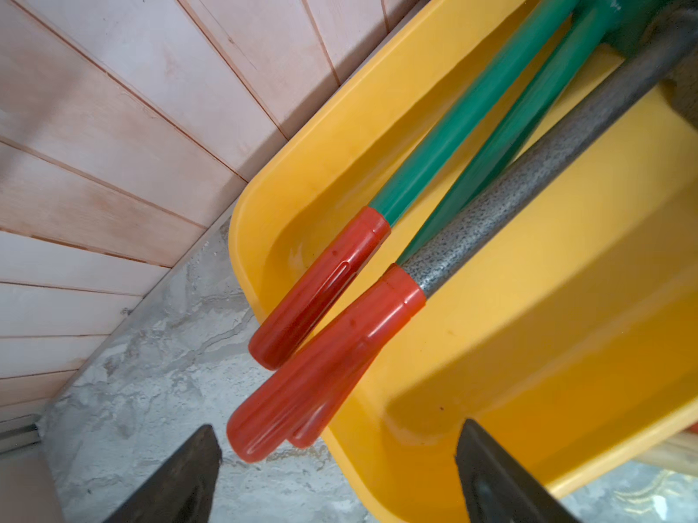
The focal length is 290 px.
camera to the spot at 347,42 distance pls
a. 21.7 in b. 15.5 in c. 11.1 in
c
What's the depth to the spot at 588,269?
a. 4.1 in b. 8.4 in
b
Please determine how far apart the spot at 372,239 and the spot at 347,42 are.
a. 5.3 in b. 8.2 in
b
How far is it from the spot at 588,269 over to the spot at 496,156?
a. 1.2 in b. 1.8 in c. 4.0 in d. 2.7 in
c
